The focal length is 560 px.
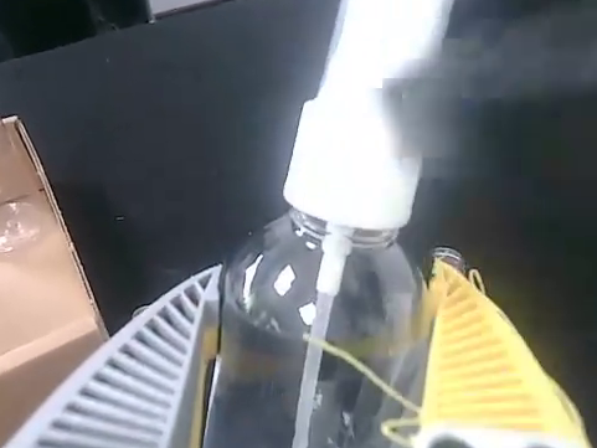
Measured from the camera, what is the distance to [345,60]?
0.325 ft

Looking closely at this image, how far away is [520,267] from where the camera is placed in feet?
1.064

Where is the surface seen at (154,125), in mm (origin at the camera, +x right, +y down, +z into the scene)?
(-119, -81, 466)

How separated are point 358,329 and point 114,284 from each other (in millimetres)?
257

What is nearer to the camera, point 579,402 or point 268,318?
point 268,318

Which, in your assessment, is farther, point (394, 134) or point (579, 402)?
point (579, 402)

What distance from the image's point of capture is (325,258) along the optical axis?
0.109 metres

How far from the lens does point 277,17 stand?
615 mm

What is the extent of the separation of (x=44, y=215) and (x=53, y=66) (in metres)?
0.250

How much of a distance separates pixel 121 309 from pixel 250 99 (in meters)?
0.234

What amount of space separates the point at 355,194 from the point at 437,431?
0.140 feet

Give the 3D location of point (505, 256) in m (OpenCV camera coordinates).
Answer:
(0.124, 0.019, 0.332)

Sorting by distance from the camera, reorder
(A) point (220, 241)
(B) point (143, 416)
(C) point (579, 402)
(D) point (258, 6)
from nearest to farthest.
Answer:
1. (B) point (143, 416)
2. (C) point (579, 402)
3. (A) point (220, 241)
4. (D) point (258, 6)

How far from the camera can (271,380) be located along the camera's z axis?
0.115 meters

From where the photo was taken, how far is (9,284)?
341 millimetres

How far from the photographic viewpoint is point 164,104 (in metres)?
0.491

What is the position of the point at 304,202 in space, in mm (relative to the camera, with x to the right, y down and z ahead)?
(1, -4, 108)

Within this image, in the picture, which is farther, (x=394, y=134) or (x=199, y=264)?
(x=199, y=264)

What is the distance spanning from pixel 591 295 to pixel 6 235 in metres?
0.348

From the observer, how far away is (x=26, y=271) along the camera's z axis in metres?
0.347

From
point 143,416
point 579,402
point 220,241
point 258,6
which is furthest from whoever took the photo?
point 258,6

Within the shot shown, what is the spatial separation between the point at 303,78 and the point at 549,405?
1.488 ft

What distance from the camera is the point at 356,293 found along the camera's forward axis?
0.109 meters
